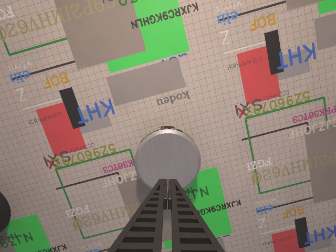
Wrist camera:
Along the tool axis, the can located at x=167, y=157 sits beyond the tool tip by 79 mm.
